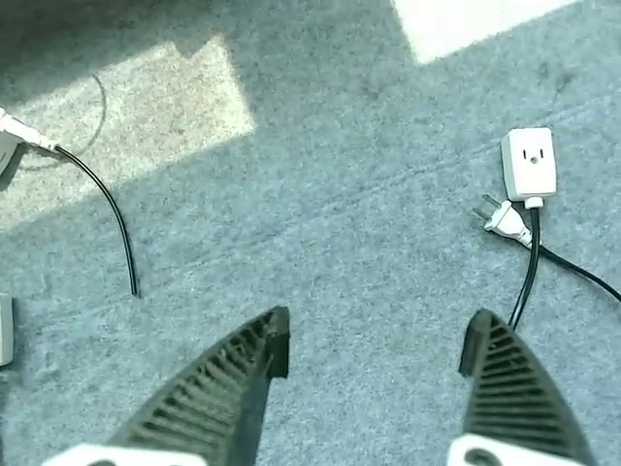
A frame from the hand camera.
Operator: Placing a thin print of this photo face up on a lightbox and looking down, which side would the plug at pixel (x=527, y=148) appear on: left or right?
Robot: right
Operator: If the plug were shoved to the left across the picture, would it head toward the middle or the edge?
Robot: the middle
